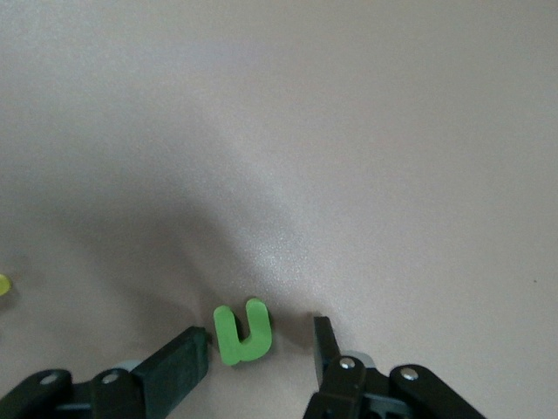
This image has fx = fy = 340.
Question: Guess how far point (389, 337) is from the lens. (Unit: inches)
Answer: 6.5

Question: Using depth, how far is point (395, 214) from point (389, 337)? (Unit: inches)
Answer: 2.4

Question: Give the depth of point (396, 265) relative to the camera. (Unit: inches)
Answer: 6.6

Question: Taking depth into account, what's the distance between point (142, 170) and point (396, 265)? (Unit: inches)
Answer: 5.0

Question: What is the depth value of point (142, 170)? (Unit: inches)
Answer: 5.7

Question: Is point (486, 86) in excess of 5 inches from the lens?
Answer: yes

